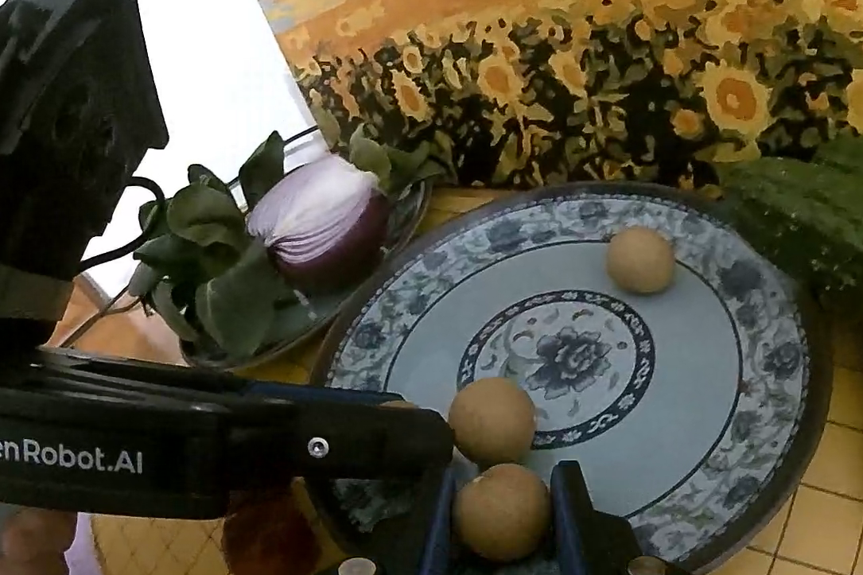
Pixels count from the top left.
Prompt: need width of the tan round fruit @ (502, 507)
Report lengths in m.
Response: 0.024 meters

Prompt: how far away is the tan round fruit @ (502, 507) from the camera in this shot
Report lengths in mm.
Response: 107 millimeters

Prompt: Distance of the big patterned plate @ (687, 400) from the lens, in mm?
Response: 137 millimeters

